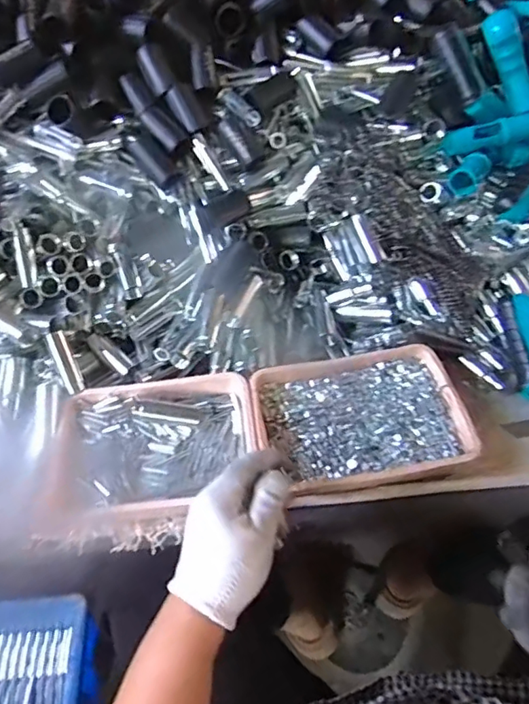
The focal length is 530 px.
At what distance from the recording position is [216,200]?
2.092ft

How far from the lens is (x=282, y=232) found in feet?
2.298

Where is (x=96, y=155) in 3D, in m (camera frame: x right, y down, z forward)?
(-0.211, -0.247, 0.638)

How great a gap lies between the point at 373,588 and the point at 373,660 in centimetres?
12.6

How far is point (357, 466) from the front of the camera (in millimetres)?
529

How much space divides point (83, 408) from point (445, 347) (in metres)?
0.404

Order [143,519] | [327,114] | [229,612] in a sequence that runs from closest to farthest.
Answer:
1. [229,612]
2. [143,519]
3. [327,114]

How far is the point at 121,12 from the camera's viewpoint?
0.636 metres

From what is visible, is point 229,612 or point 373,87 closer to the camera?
point 229,612

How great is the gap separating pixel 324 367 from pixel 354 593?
60.1cm

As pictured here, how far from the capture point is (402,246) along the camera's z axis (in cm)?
62.5

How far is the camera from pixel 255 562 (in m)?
0.377

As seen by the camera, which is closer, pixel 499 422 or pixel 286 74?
pixel 499 422

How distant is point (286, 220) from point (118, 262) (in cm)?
21.0

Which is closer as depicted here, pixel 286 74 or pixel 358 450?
pixel 358 450

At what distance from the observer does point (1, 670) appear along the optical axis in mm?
682

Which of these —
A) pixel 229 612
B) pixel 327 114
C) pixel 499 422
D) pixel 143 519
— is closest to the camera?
pixel 229 612

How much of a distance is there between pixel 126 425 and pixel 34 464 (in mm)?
99

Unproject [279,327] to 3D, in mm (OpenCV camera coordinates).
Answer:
(16, -30, 638)

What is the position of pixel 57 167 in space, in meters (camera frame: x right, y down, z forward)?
(-0.254, -0.226, 0.618)

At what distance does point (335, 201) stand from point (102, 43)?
0.345 meters

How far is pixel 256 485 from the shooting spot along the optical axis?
40.7 cm

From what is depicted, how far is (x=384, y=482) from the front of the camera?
0.519m
